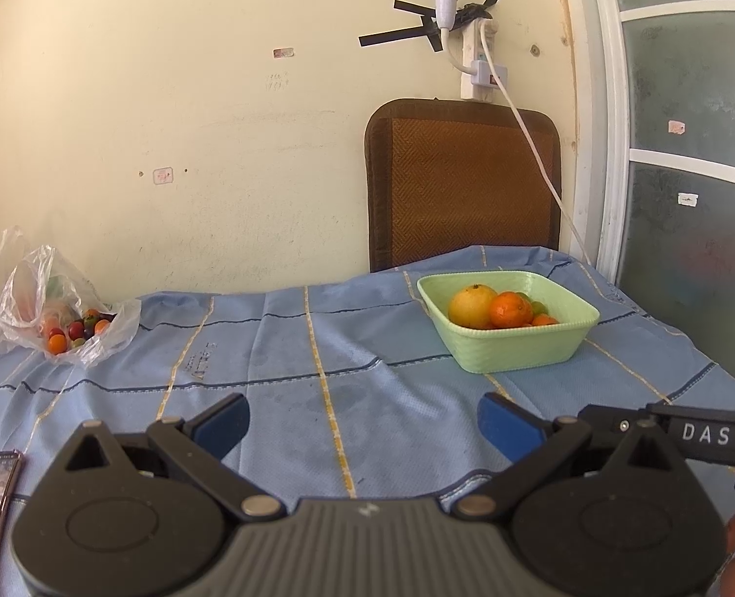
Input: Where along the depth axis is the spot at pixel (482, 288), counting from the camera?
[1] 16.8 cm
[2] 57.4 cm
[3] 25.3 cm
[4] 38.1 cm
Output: [4] 38.1 cm
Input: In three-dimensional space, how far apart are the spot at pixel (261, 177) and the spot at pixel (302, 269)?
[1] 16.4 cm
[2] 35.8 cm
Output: [1] 16.4 cm
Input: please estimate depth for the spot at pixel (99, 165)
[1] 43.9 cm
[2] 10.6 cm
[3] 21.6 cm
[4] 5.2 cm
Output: [1] 43.9 cm
